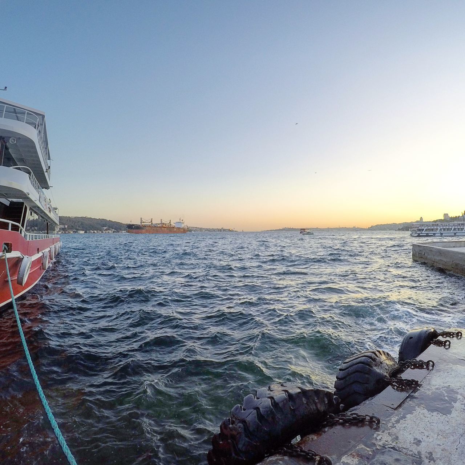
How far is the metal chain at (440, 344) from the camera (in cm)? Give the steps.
Edges: (431, 343), (450, 345)
True size ≈ 30.2 cm
Size in pixels = sqrt((450 - 431)^2 + (345 - 343)^2) = 19 px
Focal length ≈ 270 px
Depth = focal length * true size / size in pixels = 270 * 30.2 / 19 = 429.2 cm
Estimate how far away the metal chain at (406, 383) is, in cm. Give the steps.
Edges: (389, 380), (418, 387)
True size ≈ 34.2 cm
Size in pixels = sqrt((418 - 389)^2 + (387 - 380)^2) = 30 px
Depth = focal length * true size / size in pixels = 270 * 34.2 / 30 = 307.8 cm
